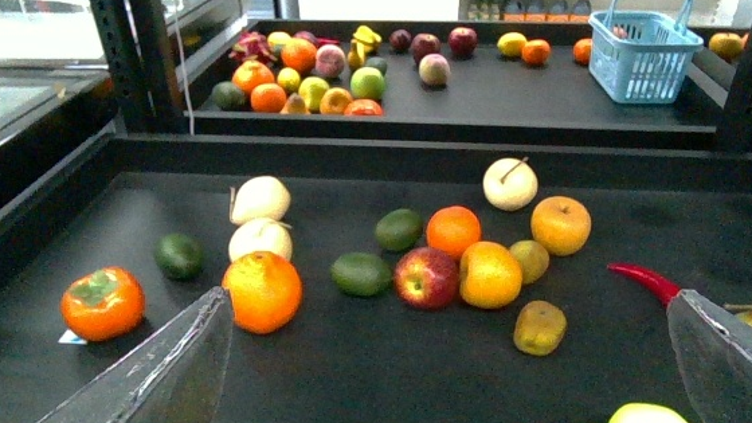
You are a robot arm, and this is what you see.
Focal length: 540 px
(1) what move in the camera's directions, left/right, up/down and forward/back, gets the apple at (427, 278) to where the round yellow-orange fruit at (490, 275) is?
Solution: 80 millimeters right; 3 millimeters up; 1 millimeter forward.
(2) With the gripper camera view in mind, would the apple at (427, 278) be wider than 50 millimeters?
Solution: Yes.
